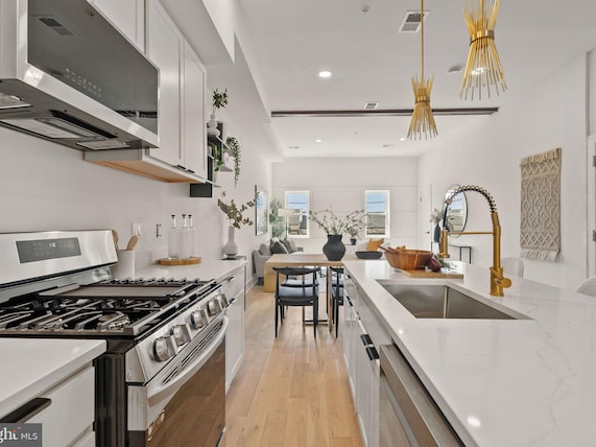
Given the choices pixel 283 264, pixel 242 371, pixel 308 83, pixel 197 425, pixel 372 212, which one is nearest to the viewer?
pixel 197 425

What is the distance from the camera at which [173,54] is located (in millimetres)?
1987

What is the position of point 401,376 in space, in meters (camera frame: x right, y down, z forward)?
(0.24, 0.36, 0.83)

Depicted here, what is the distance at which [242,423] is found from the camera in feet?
6.98

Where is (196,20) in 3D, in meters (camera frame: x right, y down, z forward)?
(-0.57, -1.14, 1.99)

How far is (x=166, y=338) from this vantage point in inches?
40.4

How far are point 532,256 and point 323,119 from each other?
345 cm

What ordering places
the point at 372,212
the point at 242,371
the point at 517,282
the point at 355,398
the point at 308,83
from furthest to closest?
the point at 372,212 > the point at 308,83 > the point at 242,371 > the point at 355,398 > the point at 517,282

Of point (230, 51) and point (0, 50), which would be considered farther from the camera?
point (230, 51)

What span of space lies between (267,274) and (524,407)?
5581 mm

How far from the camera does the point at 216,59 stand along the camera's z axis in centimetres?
250

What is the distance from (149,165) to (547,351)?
182 centimetres

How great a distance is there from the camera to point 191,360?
121 centimetres

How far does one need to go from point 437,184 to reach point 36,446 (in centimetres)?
772

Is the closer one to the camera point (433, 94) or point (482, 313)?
point (482, 313)

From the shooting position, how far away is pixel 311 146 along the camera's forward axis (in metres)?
7.55

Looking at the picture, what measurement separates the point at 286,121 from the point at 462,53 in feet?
9.56

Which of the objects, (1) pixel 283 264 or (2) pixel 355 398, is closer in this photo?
(2) pixel 355 398

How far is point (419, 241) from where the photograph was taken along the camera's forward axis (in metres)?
8.81

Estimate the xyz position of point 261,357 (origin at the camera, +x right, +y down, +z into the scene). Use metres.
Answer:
(-0.33, 1.20, 3.15)

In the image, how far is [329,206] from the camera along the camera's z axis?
29.5 ft

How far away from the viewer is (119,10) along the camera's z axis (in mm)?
1398

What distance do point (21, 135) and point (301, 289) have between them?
2.80 m
